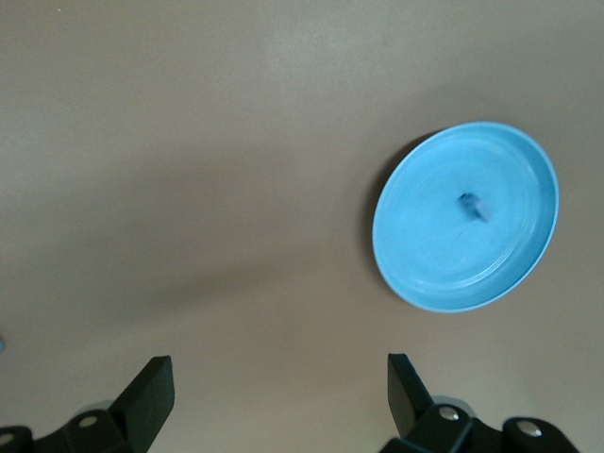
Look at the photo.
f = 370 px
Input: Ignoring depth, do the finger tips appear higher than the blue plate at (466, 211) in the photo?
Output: No.
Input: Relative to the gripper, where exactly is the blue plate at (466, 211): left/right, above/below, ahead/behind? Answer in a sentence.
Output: From the current fingertip position, the blue plate is reached by moving 18 centimetres right, 5 centimetres up and 22 centimetres forward.
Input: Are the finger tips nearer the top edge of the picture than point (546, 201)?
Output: No.
